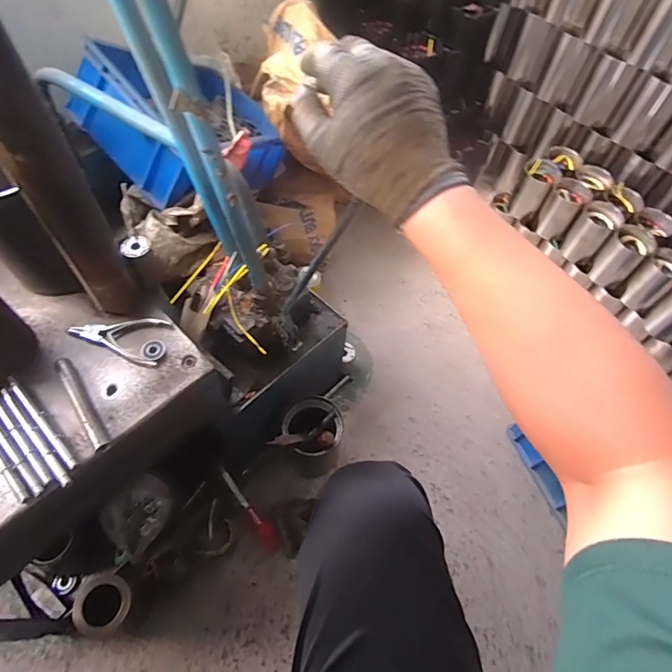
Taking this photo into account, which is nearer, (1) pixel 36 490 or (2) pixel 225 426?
(1) pixel 36 490

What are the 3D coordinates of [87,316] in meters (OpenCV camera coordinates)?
(-0.358, -0.027, 0.648)

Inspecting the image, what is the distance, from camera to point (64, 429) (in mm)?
559

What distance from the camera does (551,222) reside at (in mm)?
1183

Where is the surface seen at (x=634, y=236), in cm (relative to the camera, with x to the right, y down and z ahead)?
(70.5, -23.5, 106.3)

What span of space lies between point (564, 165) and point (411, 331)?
59.4cm

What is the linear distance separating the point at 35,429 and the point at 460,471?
80.9cm

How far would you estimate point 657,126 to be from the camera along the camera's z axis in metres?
1.081

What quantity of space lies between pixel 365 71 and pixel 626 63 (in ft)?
3.600

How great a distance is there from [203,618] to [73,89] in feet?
3.059

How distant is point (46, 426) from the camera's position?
55.6 centimetres

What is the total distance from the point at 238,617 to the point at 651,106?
1.433 metres

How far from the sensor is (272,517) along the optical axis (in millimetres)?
889

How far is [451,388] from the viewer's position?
42.68 inches

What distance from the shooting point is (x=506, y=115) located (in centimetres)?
135.8

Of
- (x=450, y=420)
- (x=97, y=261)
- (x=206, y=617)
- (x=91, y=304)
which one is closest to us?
(x=97, y=261)

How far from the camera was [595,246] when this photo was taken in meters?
1.119

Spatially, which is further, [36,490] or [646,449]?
[36,490]

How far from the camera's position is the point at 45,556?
30.47 inches

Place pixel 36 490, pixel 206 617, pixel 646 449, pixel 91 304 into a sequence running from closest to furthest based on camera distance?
pixel 646 449 < pixel 36 490 < pixel 91 304 < pixel 206 617

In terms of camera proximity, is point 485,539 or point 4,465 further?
point 485,539

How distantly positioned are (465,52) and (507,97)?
18.8cm

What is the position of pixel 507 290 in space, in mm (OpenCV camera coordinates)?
(120, -32, 315)
